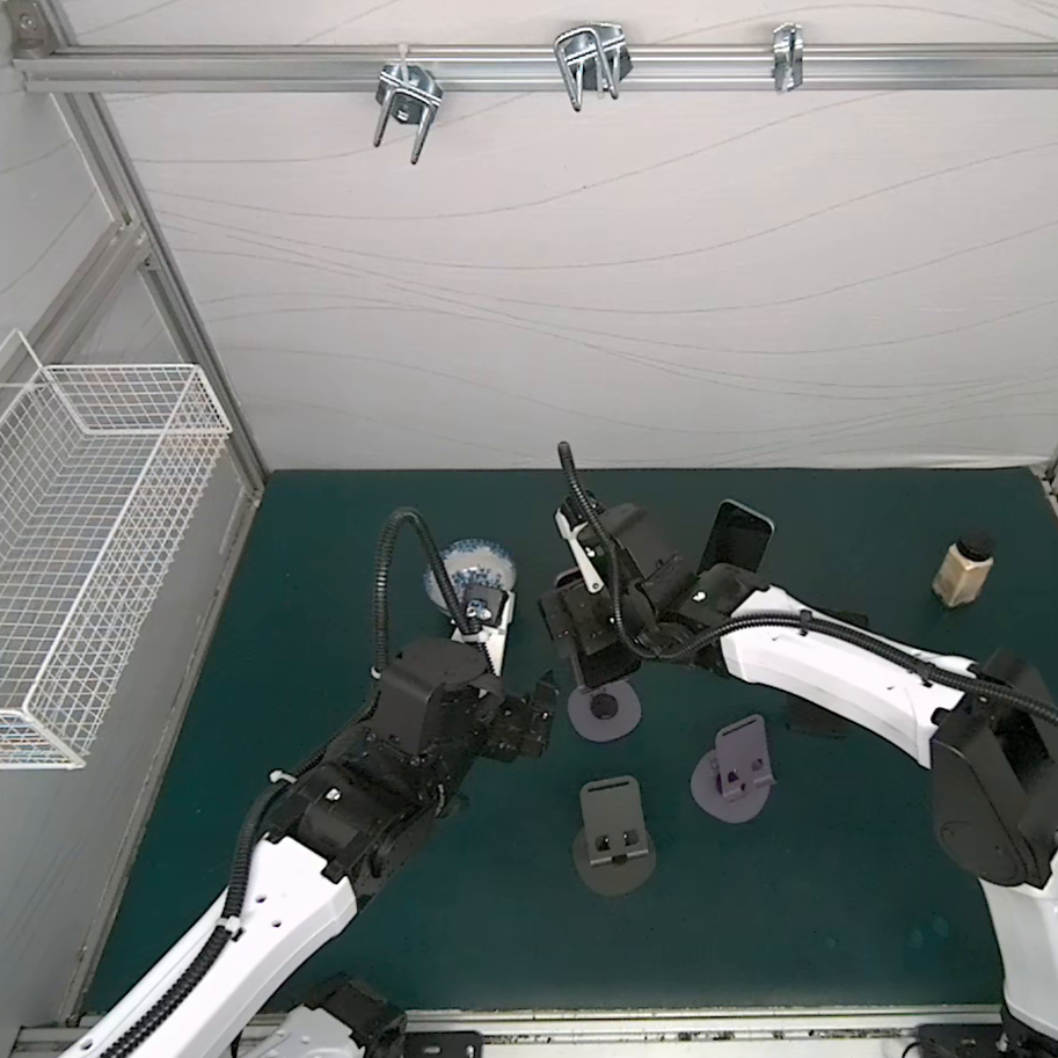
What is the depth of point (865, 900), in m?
0.851
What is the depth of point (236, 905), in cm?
48.8
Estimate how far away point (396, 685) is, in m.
0.558
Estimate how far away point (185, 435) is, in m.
0.747
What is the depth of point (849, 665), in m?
0.583
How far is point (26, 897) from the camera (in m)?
0.785
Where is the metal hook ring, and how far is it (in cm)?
(786, 68), 79.8 cm
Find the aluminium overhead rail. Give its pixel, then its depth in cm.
(646, 65), 80.2 cm
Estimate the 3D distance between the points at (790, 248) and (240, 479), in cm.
83.7
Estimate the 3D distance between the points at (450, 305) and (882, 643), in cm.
72.6
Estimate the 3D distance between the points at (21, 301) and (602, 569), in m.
0.602
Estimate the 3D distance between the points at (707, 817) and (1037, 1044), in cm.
35.9
